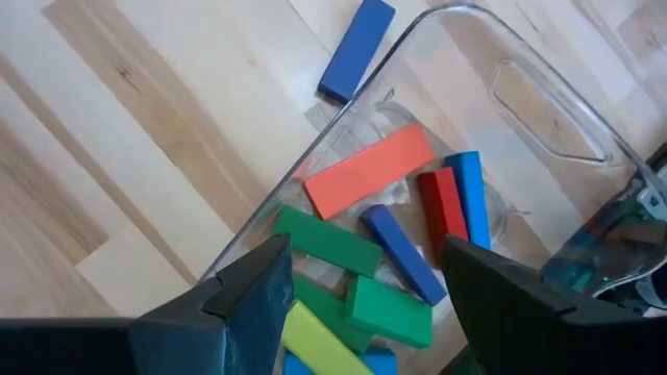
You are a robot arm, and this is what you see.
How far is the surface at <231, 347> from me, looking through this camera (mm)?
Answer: Looks like 60 mm.
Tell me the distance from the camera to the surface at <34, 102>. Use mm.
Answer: Approximately 208 mm.
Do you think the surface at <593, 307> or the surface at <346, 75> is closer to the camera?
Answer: The surface at <593, 307> is nearer.
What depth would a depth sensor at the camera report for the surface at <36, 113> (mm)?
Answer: The camera is 208 mm from the surface at <36, 113>.
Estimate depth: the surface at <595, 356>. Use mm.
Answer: Roughly 50 mm.
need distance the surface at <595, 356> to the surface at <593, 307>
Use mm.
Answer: Around 13 mm.
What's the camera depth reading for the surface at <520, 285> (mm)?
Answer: I'd say 69 mm.
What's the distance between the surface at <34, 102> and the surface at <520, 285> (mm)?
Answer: Somewhere around 276 mm.
